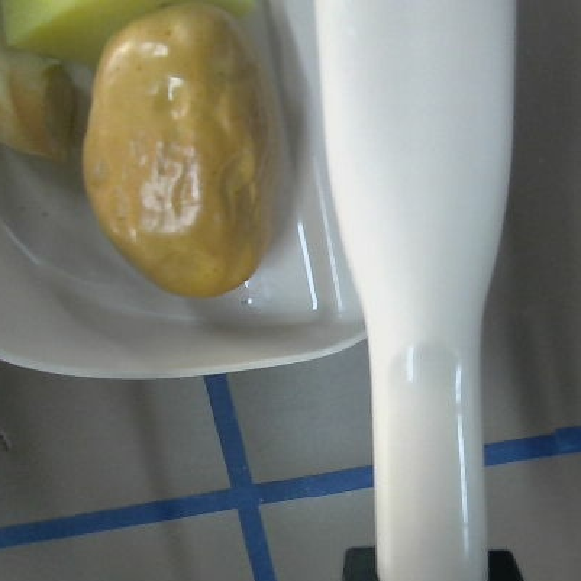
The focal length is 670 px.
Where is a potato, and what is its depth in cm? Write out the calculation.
Location: (178, 144)
Edge pixels: (84, 149), (276, 149)
Size in the image = 276 - 84 = 192 px
True size ≈ 6.3 cm
Distance = focal length × true size / size in the image = 670 × 6.3 / 192 = 22.0 cm
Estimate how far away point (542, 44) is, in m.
0.24
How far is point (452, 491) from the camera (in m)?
0.14
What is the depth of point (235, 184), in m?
0.22
